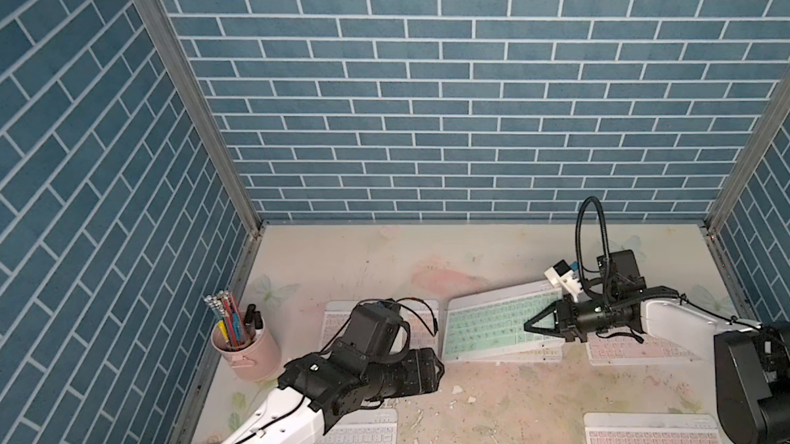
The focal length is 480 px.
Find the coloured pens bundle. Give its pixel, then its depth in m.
(237, 331), 0.884 m
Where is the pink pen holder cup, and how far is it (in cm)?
(259, 360), 90.8 cm
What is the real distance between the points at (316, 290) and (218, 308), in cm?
26.9
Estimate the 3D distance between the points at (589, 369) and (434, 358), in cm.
39.4
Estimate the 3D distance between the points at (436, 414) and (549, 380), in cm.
23.2
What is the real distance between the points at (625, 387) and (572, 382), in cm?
10.5
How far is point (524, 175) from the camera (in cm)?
116.0
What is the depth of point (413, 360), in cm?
70.4
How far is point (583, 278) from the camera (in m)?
0.893
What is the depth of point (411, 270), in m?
1.150
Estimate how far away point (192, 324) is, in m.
0.999
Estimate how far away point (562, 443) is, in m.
0.886
